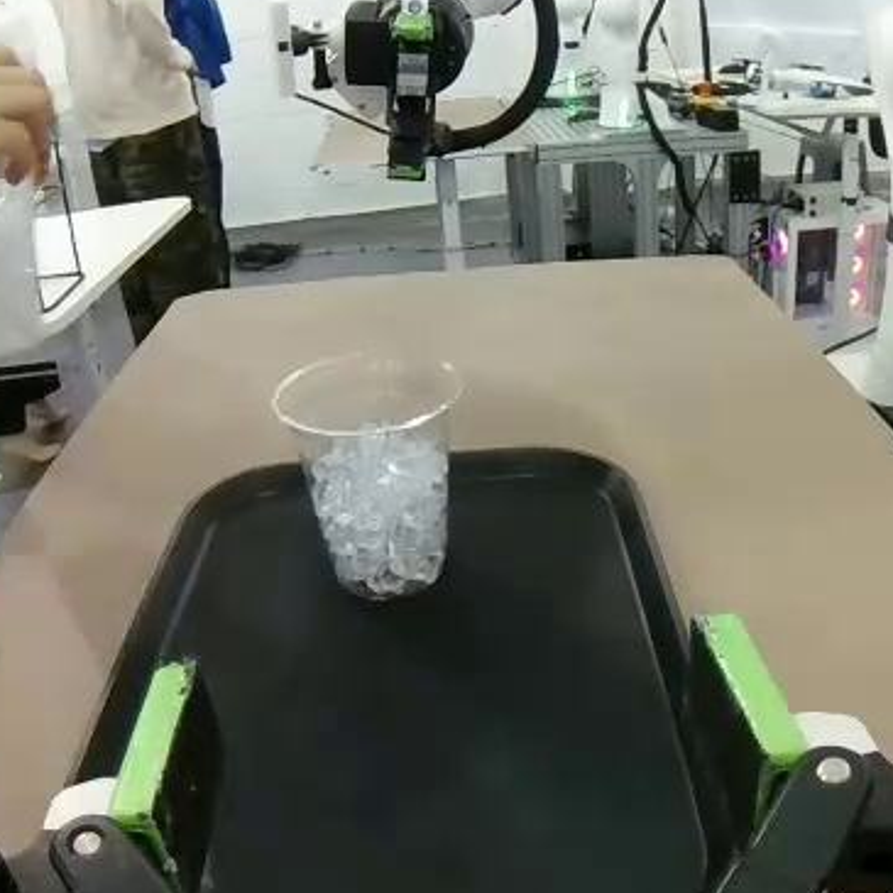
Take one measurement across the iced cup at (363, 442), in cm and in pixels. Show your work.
True size ≈ 12.1 cm
Opposite edges: (351, 591), (371, 357)
Apparent size = √((371 − 351)² + (591 − 357)²) = 235 px
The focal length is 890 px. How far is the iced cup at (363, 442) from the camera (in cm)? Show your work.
Distance from the camera = focal length × true size ÷ apparent size = 890 × 12.1 ÷ 235 = 45.8 cm
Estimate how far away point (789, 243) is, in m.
2.408
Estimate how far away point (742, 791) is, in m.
0.107
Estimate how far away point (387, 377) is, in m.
0.458
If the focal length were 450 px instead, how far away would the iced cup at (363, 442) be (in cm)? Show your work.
Distance from the camera = focal length × true size ÷ apparent size = 450 × 12.1 ÷ 235 = 23.2 cm
